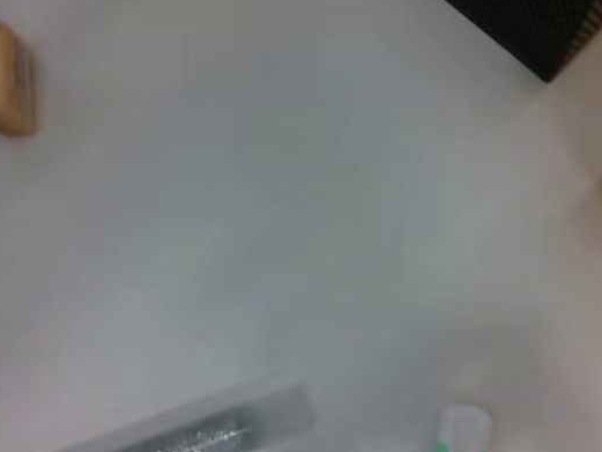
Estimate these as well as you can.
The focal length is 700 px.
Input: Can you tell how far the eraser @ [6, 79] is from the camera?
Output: 0.231 m
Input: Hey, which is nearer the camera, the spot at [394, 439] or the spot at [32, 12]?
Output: The spot at [394, 439]
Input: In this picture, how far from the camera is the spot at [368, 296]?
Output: 0.224 m
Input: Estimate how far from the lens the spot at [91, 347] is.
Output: 0.232 m
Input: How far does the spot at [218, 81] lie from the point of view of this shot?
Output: 0.246 m
